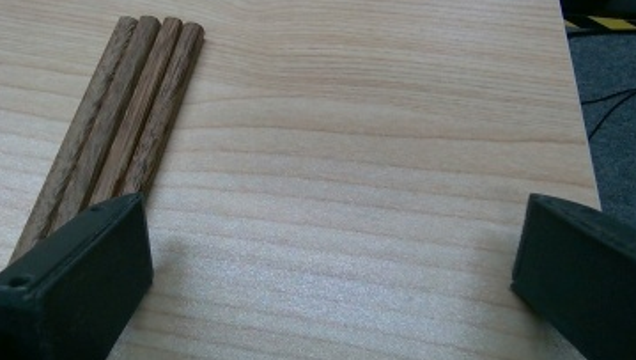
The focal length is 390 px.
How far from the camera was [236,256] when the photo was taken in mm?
99

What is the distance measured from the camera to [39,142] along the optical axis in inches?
4.39

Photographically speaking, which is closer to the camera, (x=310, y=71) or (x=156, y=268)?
(x=156, y=268)

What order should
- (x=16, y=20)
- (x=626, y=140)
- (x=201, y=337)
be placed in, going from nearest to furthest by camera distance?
(x=201, y=337)
(x=16, y=20)
(x=626, y=140)

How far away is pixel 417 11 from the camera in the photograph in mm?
144

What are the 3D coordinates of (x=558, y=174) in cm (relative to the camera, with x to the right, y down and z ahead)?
(7.0, -0.2, 11.5)

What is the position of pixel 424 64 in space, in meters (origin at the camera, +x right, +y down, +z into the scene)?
(0.036, -0.039, 0.132)

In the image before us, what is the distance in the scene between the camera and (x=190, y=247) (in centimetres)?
9.9

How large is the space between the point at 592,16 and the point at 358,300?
4.204ft

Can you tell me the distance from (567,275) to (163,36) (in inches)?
5.02

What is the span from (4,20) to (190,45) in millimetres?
76

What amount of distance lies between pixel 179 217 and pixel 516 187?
0.311ft

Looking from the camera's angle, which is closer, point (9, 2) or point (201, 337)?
point (201, 337)

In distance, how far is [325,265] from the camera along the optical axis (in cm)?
9.9

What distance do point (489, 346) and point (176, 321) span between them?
0.075 meters

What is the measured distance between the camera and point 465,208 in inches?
4.27

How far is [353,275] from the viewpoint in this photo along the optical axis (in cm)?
9.8

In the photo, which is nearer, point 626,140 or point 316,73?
point 316,73

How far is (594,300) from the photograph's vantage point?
2.73 inches

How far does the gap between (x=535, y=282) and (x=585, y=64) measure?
3.727 ft

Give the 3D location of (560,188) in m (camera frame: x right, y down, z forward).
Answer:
(0.069, 0.003, 0.113)

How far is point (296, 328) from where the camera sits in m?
0.092

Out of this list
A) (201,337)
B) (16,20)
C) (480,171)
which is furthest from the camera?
(16,20)
